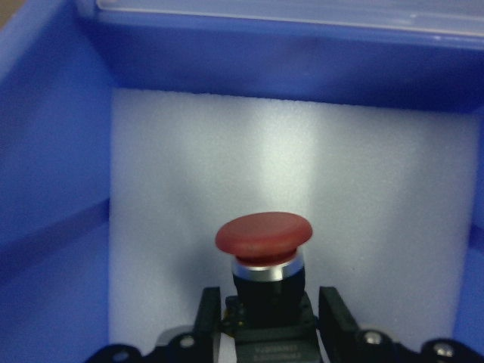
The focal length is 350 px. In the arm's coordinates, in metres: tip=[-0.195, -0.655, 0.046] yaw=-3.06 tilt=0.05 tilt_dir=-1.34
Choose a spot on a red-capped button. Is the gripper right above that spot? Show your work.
Red-capped button: at (261, 238)
Where the gripper would land: (269, 308)
Offset right in the image: about -0.004 m
Offset up in the image: about 0.038 m
Image right, in the arm's axes = (cos(yaw), sin(yaw)) = (cos(-3.06), sin(-3.06)) = (-0.997, -0.082)
Image up, in the arm's axes = (-sin(yaw), cos(yaw)) = (0.082, -0.997)
Move = offset right * image right + offset up * image up = -0.004 * (-0.997, -0.082) + 0.038 * (0.082, -0.997) = (0.007, -0.038) m
Target = tip + move = (-0.195, -0.655) + (0.007, -0.038) = (-0.188, -0.693) m
Distance to move = sqrt(0.007^2 + (-0.038)^2) = 0.039 m
Lined up (within 0.02 m)? 0.039 >= 0.02, so no
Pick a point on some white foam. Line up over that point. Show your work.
White foam: at (380, 179)
Where the gripper would land: (269, 308)
Offset right in the image: about 0.055 m
Offset up in the image: about 0.057 m
Image right, in the arm's axes = (cos(yaw), sin(yaw)) = (cos(-3.06), sin(-3.06)) = (-0.997, -0.082)
Image up, in the arm's axes = (-sin(yaw), cos(yaw)) = (0.082, -0.997)
Move = offset right * image right + offset up * image up = 0.055 * (-0.997, -0.082) + 0.057 * (0.082, -0.997) = (-0.050, -0.061) m
Target = tip + move = (-0.195, -0.655) + (-0.050, -0.061) = (-0.245, -0.716) m
Distance to move = sqrt((-0.050)^2 + (-0.061)^2) = 0.079 m
Lined up to begin with (within 0.02 m)? 0.079 >= 0.02, so no
